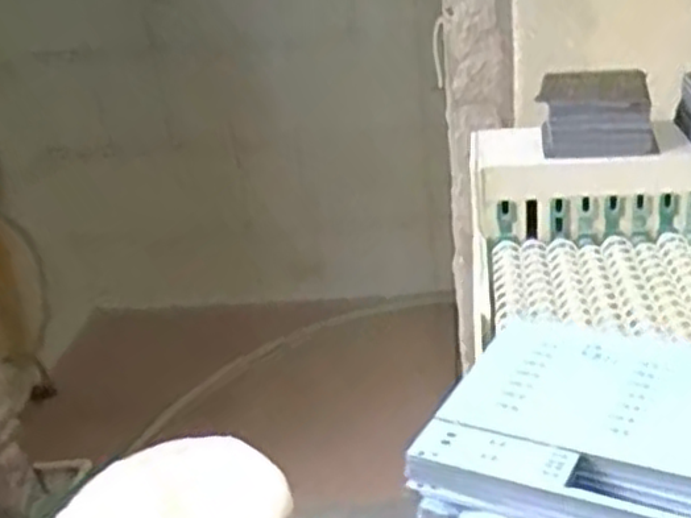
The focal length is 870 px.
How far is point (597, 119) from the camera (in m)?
1.152
